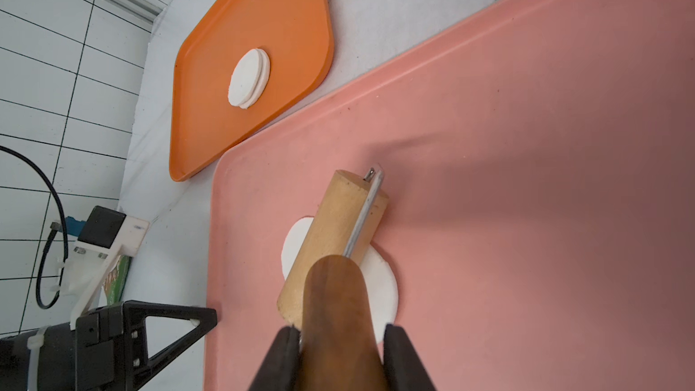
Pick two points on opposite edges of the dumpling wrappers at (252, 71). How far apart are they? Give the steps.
True size ~ 6.2 cm
Opposite edges: (235, 106), (263, 50)
Size in pixels = sqrt((263 - 235)**2 + (106 - 50)**2) = 63 px
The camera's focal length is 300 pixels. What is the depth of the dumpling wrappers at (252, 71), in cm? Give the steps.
Distance = focal length * true size / size in pixels = 300 * 6.2 / 63 = 29.5 cm
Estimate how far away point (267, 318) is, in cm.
25.0
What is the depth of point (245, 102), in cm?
31.8
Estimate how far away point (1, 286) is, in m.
0.496
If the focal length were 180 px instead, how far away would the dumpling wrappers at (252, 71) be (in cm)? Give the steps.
Distance = focal length * true size / size in pixels = 180 * 6.2 / 63 = 17.7 cm
